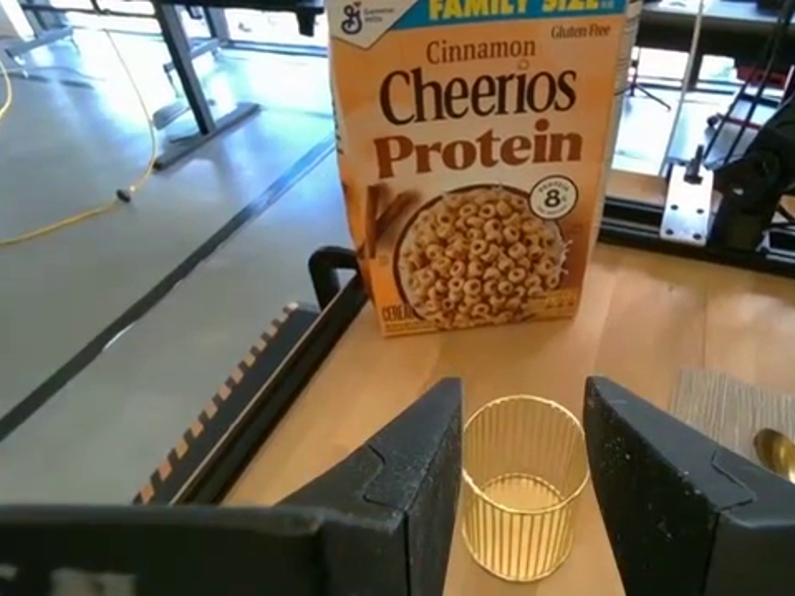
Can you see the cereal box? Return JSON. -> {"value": true}
